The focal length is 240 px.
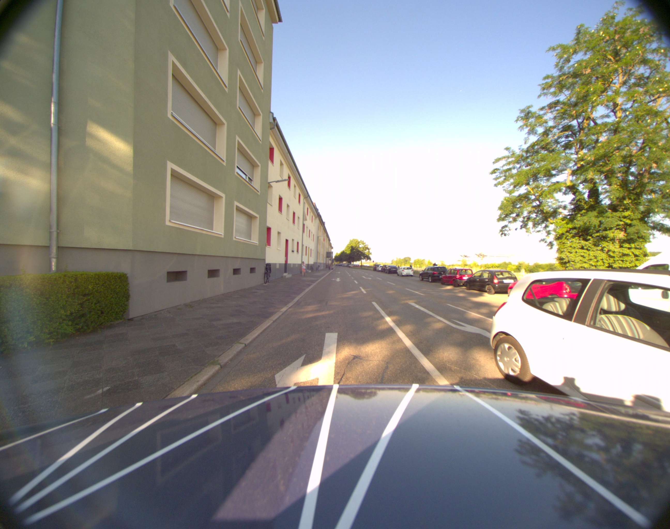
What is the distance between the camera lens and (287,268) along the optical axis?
22.7 meters

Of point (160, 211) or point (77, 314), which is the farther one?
point (160, 211)

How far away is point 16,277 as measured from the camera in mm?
3715

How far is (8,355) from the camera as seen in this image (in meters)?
3.30

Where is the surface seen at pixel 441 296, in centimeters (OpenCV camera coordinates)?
(584, 161, 1302)

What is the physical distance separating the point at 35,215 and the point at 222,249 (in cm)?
506

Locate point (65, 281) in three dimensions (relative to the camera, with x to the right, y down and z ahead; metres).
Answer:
(-5.04, 0.27, 4.37)

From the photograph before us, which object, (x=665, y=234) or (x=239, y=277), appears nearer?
(x=239, y=277)

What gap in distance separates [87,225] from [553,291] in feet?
26.3

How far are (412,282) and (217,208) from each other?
735 inches

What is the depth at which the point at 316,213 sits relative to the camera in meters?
41.7

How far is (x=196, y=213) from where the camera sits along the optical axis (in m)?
8.24

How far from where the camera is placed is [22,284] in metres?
3.83

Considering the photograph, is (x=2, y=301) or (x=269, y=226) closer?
(x=2, y=301)

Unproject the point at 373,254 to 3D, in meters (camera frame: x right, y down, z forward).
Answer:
(12.30, -4.00, 77.07)

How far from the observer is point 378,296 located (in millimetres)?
11815

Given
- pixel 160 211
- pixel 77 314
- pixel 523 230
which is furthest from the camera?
pixel 523 230

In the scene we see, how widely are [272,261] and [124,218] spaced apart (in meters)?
12.3

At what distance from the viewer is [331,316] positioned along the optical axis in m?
7.37

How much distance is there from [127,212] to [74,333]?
104 inches

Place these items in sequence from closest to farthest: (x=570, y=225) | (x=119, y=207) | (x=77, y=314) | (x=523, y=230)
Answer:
(x=77, y=314)
(x=119, y=207)
(x=570, y=225)
(x=523, y=230)

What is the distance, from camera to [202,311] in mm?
7332

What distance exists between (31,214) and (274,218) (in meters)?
13.6
